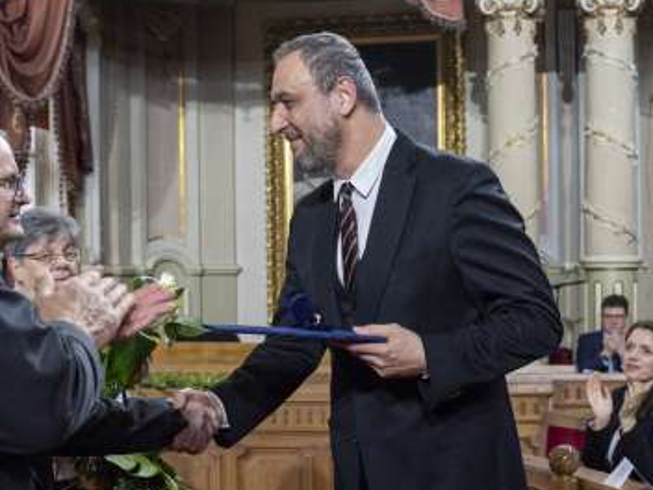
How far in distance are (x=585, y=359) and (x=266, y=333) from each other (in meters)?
6.21

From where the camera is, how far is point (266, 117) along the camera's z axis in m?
10.3

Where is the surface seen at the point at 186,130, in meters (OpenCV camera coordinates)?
(-1.21, -0.99, 10.27)

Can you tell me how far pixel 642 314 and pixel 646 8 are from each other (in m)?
2.53

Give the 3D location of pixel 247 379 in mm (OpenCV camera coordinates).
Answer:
(-156, 267, 2327)

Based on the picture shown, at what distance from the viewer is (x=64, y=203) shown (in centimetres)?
884

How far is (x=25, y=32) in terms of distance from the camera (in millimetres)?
7420

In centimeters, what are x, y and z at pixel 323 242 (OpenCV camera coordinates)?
(0, 0, 219)

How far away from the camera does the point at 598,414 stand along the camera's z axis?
414 centimetres

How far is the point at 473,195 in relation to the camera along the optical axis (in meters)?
2.02

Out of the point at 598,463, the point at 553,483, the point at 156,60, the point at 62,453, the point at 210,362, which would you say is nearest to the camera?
the point at 62,453

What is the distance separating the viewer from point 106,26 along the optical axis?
9657 millimetres

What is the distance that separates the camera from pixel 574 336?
8.68m

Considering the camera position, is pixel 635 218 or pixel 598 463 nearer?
pixel 598 463

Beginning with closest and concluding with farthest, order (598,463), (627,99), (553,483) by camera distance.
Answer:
(553,483), (598,463), (627,99)

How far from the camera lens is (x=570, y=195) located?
962 cm

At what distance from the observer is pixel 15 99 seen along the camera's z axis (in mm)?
7337

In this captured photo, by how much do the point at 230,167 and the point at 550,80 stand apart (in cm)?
283

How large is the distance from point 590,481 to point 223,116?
771 cm

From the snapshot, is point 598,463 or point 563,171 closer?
point 598,463

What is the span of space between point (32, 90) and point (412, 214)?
5828 millimetres

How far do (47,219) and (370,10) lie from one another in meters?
7.39

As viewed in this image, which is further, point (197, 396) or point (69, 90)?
point (69, 90)
